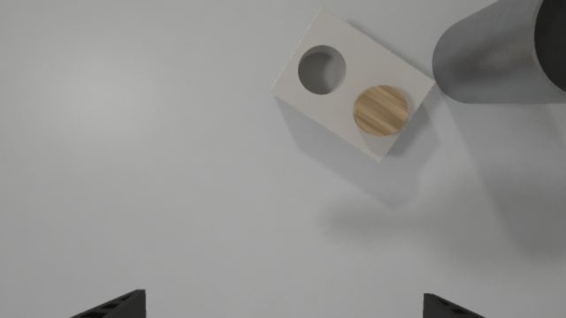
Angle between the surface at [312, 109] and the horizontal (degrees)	0
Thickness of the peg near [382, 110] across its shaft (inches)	1.0
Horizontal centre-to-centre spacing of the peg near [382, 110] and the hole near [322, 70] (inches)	1.5
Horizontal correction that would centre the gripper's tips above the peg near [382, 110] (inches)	3.2
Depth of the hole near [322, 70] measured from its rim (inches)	1.0
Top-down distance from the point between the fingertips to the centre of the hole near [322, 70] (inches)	3.5
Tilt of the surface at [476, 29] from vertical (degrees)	0
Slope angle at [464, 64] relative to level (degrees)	90
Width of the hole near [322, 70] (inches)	1.0
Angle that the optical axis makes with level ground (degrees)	81
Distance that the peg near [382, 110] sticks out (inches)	0.4
